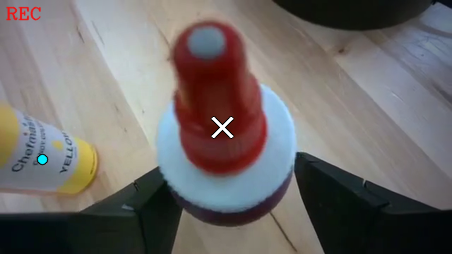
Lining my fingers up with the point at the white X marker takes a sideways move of 1 centimeter left.
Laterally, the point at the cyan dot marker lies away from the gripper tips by 9 centimeters left.
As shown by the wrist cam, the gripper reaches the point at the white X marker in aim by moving up.
